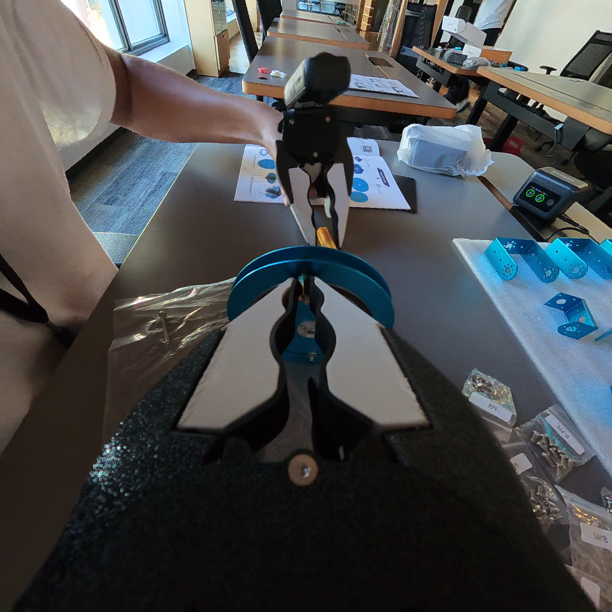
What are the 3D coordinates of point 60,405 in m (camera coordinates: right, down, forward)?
(-0.185, 0.075, 0.194)

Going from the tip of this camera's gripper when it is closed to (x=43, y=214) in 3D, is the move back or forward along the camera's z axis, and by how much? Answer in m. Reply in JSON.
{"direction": "forward", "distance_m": 0.069}

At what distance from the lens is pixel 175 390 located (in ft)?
0.238

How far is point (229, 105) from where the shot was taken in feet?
1.105

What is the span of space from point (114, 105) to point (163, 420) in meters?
0.416

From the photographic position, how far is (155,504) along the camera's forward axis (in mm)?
47

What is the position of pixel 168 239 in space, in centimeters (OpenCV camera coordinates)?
(-17.5, -8.5, 32.5)

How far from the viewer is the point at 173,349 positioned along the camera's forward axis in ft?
0.760

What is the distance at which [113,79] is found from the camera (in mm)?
297

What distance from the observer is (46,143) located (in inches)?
8.91

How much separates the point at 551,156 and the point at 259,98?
3.560 m

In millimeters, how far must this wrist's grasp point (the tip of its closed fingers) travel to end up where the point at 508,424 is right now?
211

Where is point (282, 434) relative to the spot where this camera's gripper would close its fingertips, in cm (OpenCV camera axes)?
(-1.7, 11.4, 4.4)

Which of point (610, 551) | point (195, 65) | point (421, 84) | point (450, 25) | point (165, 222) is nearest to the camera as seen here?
point (610, 551)

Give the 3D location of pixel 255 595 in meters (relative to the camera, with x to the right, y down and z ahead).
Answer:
(-0.007, 0.042, 0.037)

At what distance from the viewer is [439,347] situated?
26.2 cm

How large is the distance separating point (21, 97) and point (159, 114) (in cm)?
17.1

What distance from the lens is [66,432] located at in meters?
0.184

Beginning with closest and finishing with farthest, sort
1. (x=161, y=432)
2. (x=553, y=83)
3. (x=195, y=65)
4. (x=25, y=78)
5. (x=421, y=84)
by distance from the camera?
(x=161, y=432) < (x=25, y=78) < (x=421, y=84) < (x=553, y=83) < (x=195, y=65)

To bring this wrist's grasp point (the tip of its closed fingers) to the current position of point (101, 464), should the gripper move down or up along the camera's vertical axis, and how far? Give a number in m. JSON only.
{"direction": "down", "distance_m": 0.050}

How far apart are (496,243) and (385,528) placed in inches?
15.90

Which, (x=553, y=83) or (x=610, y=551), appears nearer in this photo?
(x=610, y=551)

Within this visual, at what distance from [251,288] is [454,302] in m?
0.253

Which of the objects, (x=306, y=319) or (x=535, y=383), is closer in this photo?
(x=306, y=319)

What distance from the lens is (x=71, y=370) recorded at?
0.211m

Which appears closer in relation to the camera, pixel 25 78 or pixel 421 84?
pixel 25 78

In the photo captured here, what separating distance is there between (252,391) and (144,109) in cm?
44.1
